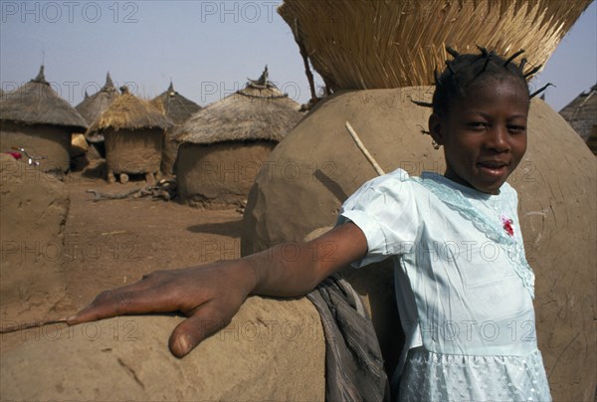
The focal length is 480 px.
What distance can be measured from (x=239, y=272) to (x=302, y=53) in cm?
188

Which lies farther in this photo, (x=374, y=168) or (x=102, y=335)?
(x=374, y=168)

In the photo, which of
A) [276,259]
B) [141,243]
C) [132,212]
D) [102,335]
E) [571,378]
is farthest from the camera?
[132,212]

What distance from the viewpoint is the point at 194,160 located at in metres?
11.8

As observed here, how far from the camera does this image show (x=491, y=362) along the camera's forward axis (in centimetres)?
127

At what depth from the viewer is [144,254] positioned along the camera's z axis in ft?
22.5

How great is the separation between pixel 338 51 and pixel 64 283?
3.53 meters

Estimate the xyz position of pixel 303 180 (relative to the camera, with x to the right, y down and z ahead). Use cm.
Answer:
(2, -9, 215)

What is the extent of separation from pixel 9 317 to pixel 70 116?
12359 mm

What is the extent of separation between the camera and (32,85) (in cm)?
1549

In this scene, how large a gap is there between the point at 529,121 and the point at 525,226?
0.58m

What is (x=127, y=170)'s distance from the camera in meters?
14.7

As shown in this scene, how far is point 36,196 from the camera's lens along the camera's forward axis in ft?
13.7

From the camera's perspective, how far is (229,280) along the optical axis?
1002 millimetres

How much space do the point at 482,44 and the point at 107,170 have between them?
14618 mm

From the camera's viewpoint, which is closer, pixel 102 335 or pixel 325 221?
pixel 102 335

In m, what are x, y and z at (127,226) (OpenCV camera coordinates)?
(-3.14, 0.47, 8.92)

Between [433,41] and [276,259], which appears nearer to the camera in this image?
[276,259]

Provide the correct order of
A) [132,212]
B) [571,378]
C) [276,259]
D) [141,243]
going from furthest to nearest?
1. [132,212]
2. [141,243]
3. [571,378]
4. [276,259]

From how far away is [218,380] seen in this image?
2.86ft

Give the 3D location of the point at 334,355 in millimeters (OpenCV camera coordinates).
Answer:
(91, 389, 1219)

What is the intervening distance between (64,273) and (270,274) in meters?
4.08

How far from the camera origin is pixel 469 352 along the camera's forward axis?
4.19ft
